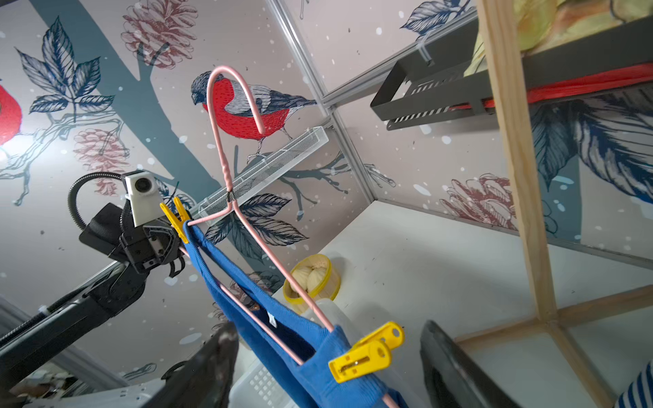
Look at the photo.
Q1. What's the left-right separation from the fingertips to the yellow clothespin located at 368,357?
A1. Right by 2.3 centimeters.

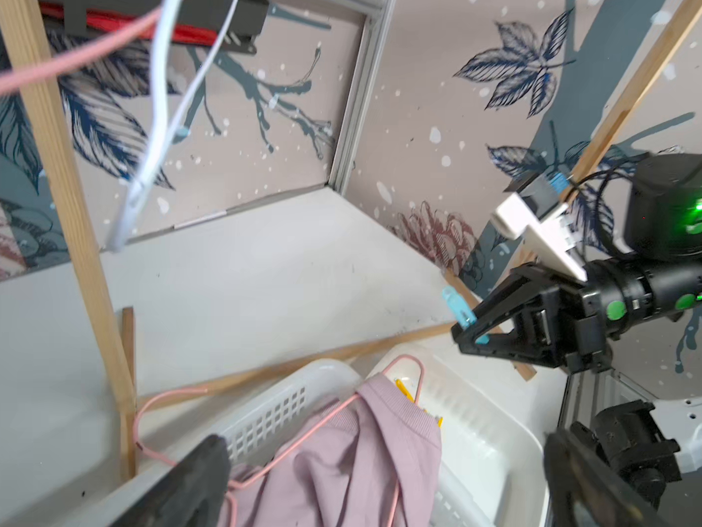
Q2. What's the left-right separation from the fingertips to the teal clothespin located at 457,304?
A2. Right by 6.7 centimeters.

